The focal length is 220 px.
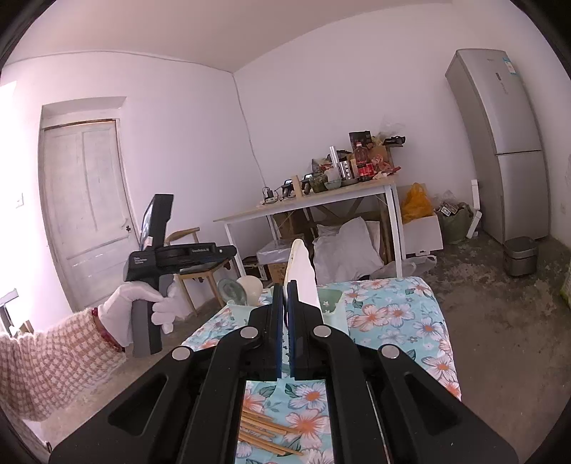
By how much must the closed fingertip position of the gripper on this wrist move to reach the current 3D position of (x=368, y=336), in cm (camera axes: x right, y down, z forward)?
(14.9, 13.9, 20.3)

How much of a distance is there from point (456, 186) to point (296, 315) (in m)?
2.32

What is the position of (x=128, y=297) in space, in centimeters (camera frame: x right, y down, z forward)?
(-18.8, 7.5, 21.2)

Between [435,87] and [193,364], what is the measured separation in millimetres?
2548

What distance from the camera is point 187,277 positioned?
61.22 inches

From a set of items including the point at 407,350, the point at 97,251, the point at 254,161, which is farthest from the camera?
the point at 254,161

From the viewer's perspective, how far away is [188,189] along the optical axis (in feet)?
6.29

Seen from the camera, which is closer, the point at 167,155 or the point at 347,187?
the point at 347,187

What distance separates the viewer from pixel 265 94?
2.38m

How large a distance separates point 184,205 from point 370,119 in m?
2.00

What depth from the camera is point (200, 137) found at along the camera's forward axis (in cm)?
206.4

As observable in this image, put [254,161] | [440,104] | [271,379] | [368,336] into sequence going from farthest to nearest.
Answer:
1. [254,161]
2. [440,104]
3. [368,336]
4. [271,379]

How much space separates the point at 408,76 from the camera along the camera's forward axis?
150.5 cm

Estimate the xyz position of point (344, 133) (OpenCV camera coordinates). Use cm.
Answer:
(64.4, -106.6, 205.8)

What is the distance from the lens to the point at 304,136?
2299mm

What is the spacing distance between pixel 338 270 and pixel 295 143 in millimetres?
1568

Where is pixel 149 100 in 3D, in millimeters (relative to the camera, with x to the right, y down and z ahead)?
(-1300, -1321, 1547)

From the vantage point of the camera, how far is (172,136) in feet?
5.87

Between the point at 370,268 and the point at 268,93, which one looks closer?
the point at 370,268

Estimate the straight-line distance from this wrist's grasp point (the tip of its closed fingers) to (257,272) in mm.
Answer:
2040

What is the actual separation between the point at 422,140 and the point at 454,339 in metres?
1.81

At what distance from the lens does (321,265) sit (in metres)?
1.57

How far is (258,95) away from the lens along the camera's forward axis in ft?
7.98

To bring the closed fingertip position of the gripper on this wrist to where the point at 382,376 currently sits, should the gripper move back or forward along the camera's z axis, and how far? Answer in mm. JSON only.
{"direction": "back", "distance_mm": 74}

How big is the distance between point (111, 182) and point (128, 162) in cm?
22.6

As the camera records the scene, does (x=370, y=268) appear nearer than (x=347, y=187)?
No

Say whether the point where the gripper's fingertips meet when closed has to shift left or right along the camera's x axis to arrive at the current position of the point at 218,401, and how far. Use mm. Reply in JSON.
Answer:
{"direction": "left", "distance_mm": 20}
